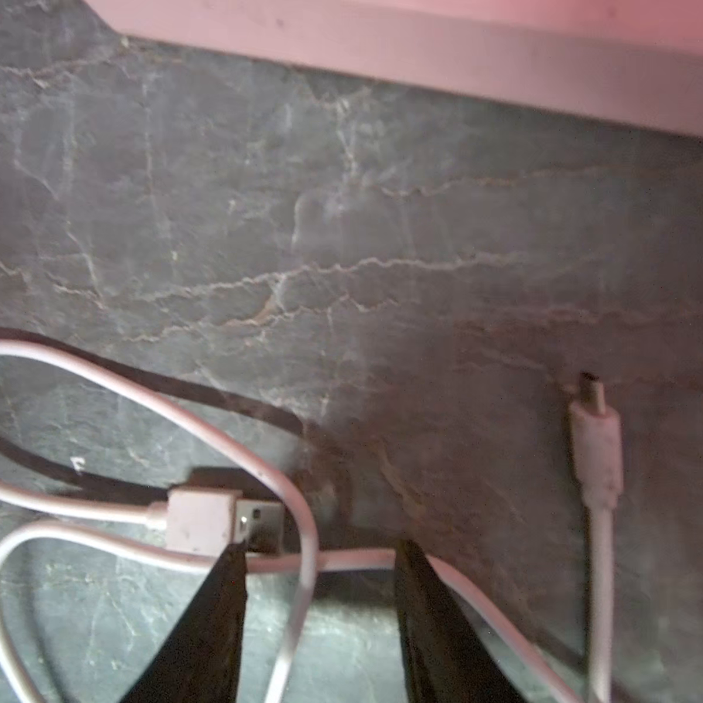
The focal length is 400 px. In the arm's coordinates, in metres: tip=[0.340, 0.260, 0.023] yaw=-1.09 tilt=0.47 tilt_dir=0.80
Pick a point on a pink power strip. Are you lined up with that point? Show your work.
Pink power strip: at (489, 67)
Going straight down, the gripper lands at: (323, 546)
Offset right in the image ≈ 0.036 m
Offset up in the image ≈ 0.104 m
Image right, in the arm's axes = (cos(yaw), sin(yaw)) = (cos(-1.09), sin(-1.09)) = (0.462, -0.887)
Image up, in the arm's axes = (-sin(yaw), cos(yaw)) = (0.887, 0.462)
Move = offset right × image right + offset up × image up = 0.036 × (0.462, -0.887) + 0.104 × (0.887, 0.462) = (0.109, 0.016) m
Target = tip + move = (0.340, 0.260) + (0.109, 0.016) = (0.449, 0.276) m
Length of the move = √(0.109² + 0.016²) = 0.110 m
Lined up (within 0.02 m)? 0.110 ≥ 0.02, so no
